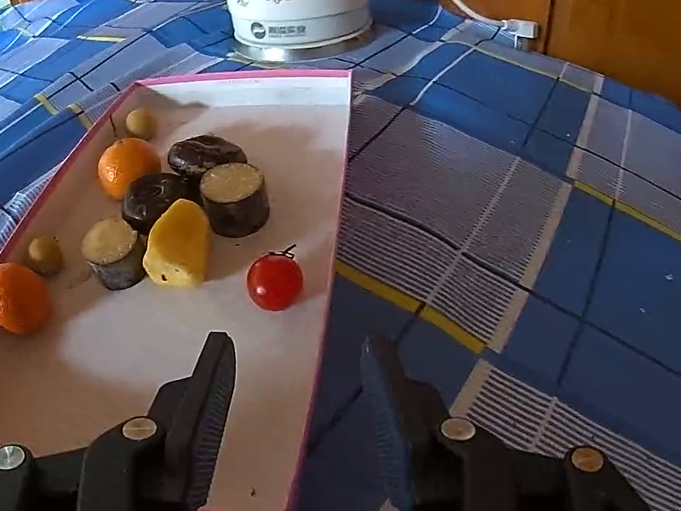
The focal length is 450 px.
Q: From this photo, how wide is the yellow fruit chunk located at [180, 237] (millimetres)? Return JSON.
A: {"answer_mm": 31}
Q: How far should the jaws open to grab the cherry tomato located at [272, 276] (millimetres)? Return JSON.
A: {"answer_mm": 25}
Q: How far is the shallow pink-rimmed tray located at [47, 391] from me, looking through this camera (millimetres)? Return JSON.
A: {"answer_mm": 184}
